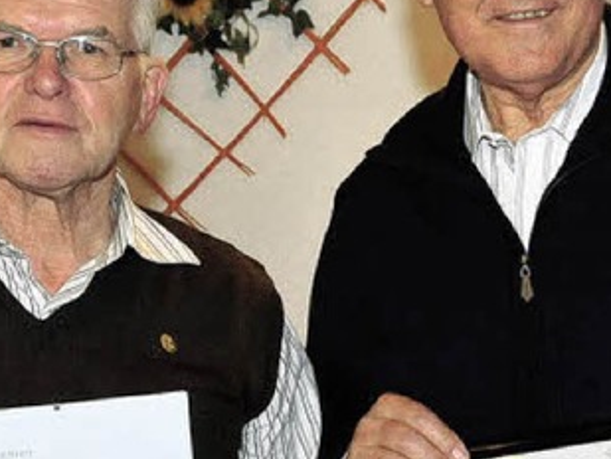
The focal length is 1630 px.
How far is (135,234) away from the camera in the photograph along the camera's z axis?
5.48 feet

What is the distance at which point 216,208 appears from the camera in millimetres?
2920

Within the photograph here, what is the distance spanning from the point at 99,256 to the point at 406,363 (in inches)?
13.0

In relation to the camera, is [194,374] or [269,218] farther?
[269,218]

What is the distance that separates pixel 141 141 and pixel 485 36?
1.42 meters

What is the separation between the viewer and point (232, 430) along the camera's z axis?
165 cm

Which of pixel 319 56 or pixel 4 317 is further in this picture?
pixel 319 56

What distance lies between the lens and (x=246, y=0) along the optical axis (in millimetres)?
2832

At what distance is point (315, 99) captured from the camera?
2.84m

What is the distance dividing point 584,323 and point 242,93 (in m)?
1.40

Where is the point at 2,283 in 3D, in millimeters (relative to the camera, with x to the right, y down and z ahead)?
(-296, 53, 1590)

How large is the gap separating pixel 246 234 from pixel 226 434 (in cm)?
130

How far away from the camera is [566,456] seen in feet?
4.85

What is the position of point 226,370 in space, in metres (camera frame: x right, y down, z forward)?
(-0.08, 0.14, 1.65)

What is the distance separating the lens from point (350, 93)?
2819mm

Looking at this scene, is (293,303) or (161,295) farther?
(293,303)

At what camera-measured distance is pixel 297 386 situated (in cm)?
174

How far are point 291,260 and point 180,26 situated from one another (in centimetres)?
46

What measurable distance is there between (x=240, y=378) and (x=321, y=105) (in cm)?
124

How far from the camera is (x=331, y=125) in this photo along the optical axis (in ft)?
9.31

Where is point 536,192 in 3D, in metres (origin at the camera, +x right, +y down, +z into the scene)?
(0.23, -0.04, 1.64)
